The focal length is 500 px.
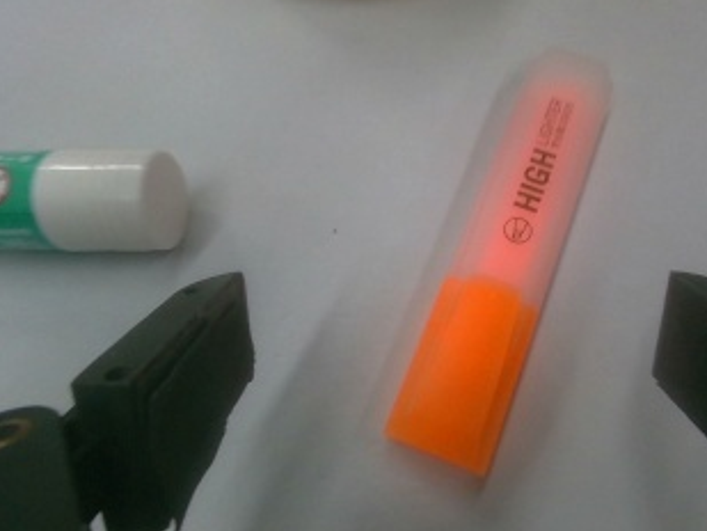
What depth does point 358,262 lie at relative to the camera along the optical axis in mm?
133

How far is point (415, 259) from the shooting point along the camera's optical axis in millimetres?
131

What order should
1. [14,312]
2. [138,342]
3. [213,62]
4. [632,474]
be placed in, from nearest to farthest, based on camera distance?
[138,342] < [632,474] < [14,312] < [213,62]

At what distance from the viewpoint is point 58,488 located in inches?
2.06

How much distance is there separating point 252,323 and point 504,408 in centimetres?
6.5

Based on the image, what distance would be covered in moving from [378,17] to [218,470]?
5.72 inches

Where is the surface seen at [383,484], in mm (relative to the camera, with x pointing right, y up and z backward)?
(7, -49, -111)

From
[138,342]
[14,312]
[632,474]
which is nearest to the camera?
[138,342]

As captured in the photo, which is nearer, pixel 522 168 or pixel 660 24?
pixel 522 168

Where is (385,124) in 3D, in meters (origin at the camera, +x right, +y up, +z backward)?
(0.010, 0.042, -0.149)

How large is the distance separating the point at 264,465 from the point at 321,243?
0.06m

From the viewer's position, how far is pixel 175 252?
139mm

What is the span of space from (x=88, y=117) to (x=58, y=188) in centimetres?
4.8

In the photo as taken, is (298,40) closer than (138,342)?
No

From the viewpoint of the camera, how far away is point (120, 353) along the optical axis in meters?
0.07

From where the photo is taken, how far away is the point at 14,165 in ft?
0.41

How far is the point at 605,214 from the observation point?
13.1cm

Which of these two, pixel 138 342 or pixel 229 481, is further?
pixel 229 481

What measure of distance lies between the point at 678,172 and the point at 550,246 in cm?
5.2

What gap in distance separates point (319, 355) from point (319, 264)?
0.081 feet

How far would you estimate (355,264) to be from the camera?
132 millimetres

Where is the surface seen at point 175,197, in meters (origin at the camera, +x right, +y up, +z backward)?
(-0.046, 0.018, -0.133)

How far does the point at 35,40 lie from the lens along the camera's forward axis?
0.17 m
